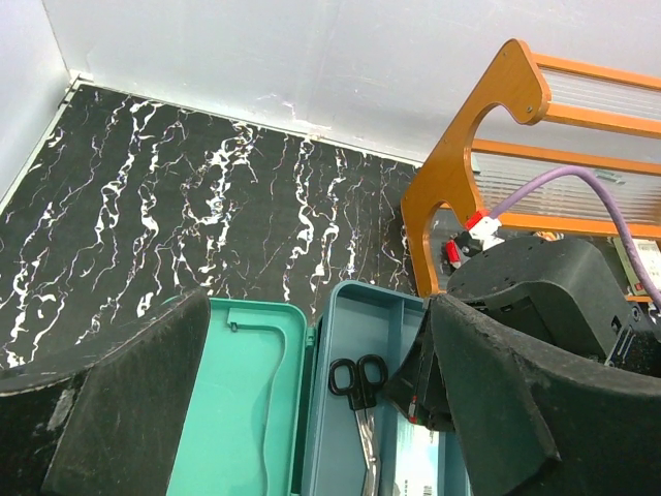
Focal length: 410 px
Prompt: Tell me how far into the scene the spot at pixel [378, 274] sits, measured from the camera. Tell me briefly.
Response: Maybe 0.604 metres.

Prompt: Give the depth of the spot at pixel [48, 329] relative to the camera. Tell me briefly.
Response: Close to 0.460 metres.

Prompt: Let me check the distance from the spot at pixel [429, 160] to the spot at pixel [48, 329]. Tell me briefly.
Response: The distance is about 0.538 metres.

